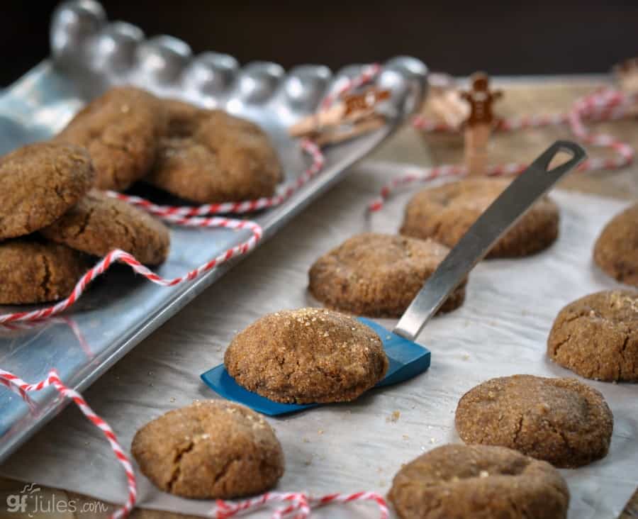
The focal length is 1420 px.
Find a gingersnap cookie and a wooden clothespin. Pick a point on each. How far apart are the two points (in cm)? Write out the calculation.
Gingersnap cookie: pixel (306, 356), depth ≈ 47.6 cm
Wooden clothespin: pixel (478, 123), depth ≈ 65.8 cm
Gap in the image plane ≈ 12.4 cm
Depth gap = 65.8 - 47.6 = 18.2 cm
Total distance = √(gap in the image plane² + depth gap²) = √(12.4² + 18.2²) = 22.0 cm
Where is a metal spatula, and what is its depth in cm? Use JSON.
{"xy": [437, 285], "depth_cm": 51.9}
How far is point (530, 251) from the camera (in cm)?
59.2
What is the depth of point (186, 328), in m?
0.531
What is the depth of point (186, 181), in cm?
58.9
